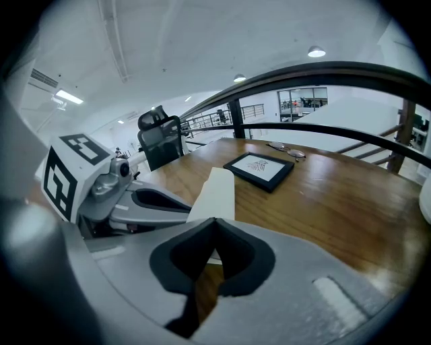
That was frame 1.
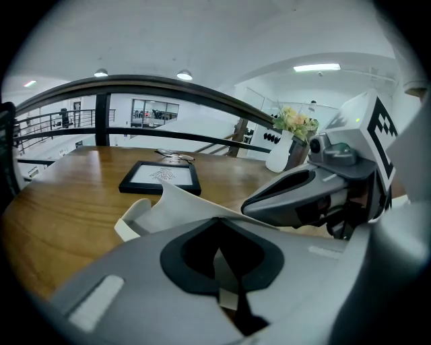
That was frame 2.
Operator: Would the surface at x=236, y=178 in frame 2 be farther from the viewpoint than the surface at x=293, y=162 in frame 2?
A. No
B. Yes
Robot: A. No
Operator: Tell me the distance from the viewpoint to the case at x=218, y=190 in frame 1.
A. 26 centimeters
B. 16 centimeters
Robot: B. 16 centimeters
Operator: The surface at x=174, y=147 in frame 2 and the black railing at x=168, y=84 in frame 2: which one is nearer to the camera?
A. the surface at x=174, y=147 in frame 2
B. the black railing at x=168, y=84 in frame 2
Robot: B. the black railing at x=168, y=84 in frame 2
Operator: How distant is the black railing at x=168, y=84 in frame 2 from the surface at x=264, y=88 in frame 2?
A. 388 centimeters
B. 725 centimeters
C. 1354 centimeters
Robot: A. 388 centimeters
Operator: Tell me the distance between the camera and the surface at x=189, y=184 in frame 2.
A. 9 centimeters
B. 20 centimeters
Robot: B. 20 centimeters
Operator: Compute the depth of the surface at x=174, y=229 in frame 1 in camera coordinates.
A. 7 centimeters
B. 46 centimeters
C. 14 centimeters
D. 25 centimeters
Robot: A. 7 centimeters
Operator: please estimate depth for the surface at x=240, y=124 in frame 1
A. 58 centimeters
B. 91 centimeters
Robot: A. 58 centimeters
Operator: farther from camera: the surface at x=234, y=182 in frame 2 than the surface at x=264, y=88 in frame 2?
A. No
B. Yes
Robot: A. No
